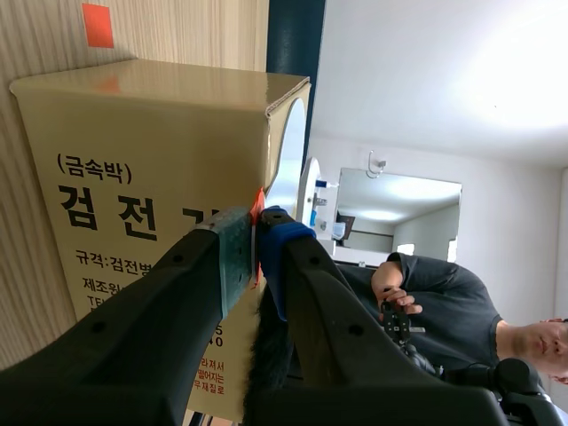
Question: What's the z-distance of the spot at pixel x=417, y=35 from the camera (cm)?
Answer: 144.3 cm.

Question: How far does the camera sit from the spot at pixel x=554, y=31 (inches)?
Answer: 50.8 in.

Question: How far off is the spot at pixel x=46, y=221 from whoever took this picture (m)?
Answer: 0.153 m.

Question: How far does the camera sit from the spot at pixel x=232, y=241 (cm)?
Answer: 9.8 cm.

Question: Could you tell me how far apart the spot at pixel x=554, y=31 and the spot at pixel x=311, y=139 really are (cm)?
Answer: 168.0 cm.

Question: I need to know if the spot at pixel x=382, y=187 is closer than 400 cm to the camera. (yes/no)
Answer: Yes.

